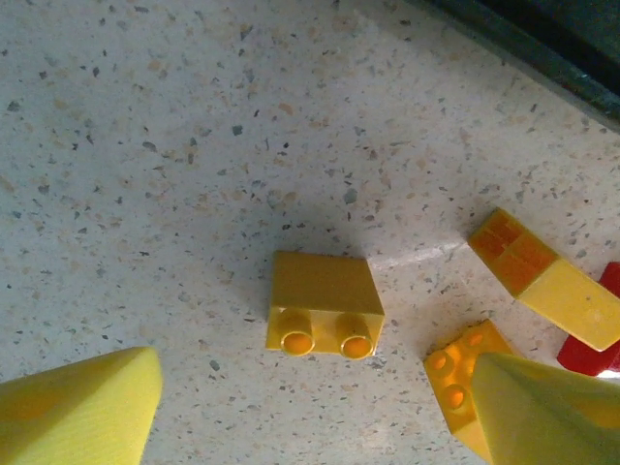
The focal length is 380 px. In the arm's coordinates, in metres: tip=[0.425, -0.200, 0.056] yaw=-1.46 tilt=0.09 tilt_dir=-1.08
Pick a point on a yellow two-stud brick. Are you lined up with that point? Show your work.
Yellow two-stud brick: at (325, 306)
Spot straight below the gripper: (312, 339)
Gap right in the image ~ 0.005 m
Gap up in the image ~ 0.007 m
Image right, in the arm's axes = (cos(yaw), sin(yaw)) = (cos(-1.46), sin(-1.46)) = (0.111, -0.994)
Image up, in the arm's axes = (-sin(yaw), cos(yaw)) = (0.994, 0.111)
Move = gap right * image right + gap up * image up = 0.005 * (0.111, -0.994) + 0.007 * (0.994, 0.111) = (0.008, -0.004) m
Target = tip + move = (0.425, -0.200) + (0.008, -0.004) = (0.433, -0.204) m
Distance to move = sqrt(0.008**2 + (-0.004)**2) = 0.009 m
Lined up (within 0.02 m)? 0.009 < 0.02, so yes
